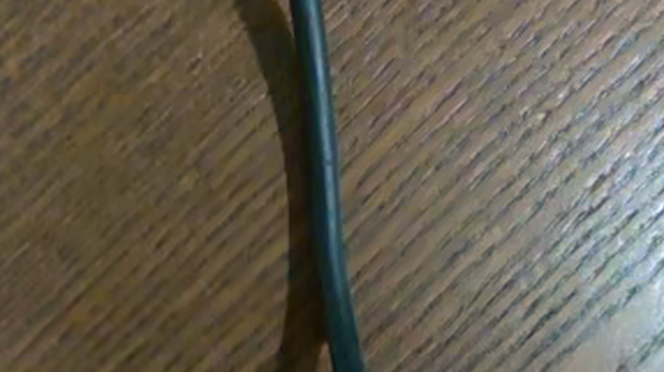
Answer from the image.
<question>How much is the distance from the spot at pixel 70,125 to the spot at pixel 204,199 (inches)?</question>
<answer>0.7 inches</answer>
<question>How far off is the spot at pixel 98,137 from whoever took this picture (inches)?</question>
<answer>3.8 inches</answer>
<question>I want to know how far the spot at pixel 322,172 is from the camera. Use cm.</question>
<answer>9.7 centimetres</answer>
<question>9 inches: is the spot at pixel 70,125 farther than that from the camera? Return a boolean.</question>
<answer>false</answer>
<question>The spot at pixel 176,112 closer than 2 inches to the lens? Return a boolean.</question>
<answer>false</answer>
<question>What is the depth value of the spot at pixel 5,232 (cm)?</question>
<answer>9.4 centimetres</answer>
